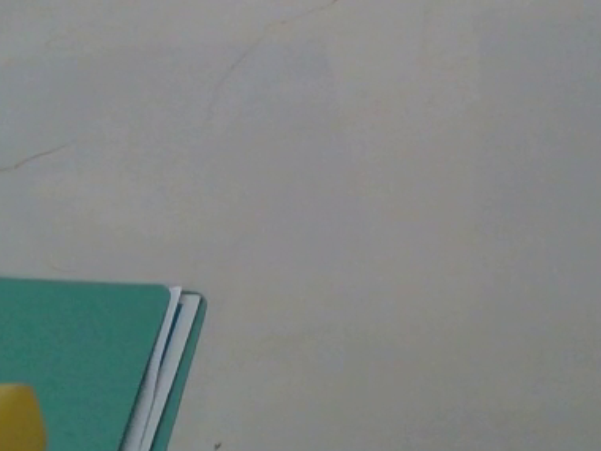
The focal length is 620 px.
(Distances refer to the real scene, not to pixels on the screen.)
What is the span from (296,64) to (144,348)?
144 mm

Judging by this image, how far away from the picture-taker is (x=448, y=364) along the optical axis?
0.18 meters

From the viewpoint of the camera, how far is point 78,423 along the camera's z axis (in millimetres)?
188

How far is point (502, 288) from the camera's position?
0.19 m

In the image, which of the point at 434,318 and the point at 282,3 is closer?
the point at 434,318

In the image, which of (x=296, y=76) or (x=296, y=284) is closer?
(x=296, y=284)

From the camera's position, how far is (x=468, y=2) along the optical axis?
283 mm

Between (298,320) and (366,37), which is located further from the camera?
(366,37)

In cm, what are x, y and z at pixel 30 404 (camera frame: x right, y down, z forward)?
(-4.0, 2.7, 9.6)

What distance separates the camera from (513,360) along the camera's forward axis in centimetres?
17.3

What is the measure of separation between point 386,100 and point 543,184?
0.244 feet

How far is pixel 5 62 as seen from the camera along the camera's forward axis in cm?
32.6

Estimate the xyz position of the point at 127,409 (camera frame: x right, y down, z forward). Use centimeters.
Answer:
(-5.0, 5.4, 18.8)

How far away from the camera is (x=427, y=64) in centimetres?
26.1

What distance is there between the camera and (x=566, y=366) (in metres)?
0.17

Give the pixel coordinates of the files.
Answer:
(149,426)

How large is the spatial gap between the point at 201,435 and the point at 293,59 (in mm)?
171

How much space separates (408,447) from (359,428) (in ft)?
0.05
